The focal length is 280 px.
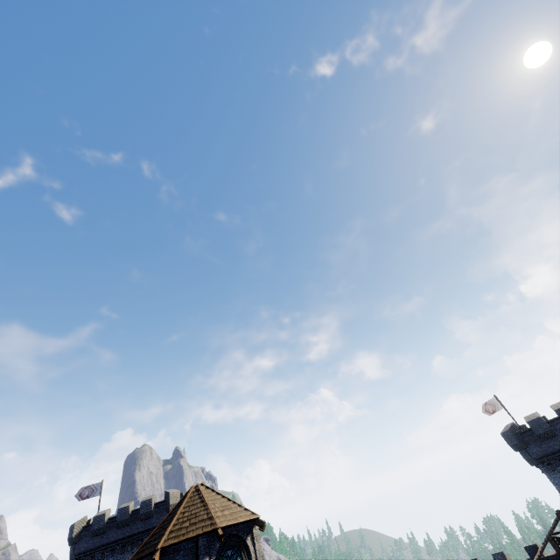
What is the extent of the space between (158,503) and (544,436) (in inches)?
1629

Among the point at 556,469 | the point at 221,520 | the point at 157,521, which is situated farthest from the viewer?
the point at 157,521

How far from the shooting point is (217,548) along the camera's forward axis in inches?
476

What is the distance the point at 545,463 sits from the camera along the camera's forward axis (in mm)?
26469

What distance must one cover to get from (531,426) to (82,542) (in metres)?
48.2

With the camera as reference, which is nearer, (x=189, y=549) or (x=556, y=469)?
(x=189, y=549)

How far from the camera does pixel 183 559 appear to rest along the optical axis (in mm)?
11484

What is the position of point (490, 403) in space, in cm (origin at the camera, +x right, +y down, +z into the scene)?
(2656, 1563, 3534)

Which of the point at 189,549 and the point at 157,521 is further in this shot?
the point at 157,521

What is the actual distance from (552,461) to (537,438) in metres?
1.97

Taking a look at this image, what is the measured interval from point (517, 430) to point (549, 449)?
2.47 metres

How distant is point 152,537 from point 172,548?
6.26 ft

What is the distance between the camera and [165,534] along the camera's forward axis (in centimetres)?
1210

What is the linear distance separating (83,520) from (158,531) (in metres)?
29.3

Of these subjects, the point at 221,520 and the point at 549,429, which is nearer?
the point at 221,520

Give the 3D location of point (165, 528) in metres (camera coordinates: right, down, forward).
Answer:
(-5.26, 11.42, 12.89)

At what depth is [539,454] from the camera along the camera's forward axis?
26.6 metres

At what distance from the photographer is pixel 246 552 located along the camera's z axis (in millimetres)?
12906

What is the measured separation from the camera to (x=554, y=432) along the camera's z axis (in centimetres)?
2619

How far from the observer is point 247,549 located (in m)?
13.0

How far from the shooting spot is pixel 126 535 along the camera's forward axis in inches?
1212

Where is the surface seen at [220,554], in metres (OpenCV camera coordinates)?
(-2.57, 11.95, 12.20)

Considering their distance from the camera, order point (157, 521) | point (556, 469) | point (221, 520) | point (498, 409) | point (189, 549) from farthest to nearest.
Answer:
point (498, 409)
point (157, 521)
point (556, 469)
point (221, 520)
point (189, 549)
